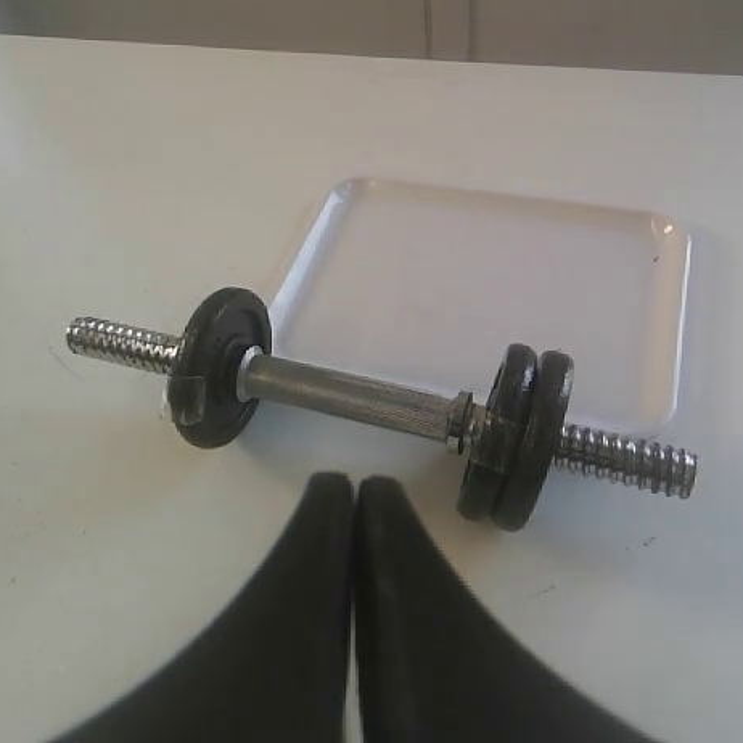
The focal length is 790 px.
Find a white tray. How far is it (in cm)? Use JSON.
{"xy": [410, 285], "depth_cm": 54.1}
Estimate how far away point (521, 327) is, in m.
0.505
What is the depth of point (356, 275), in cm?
55.5
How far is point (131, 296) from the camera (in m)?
0.571
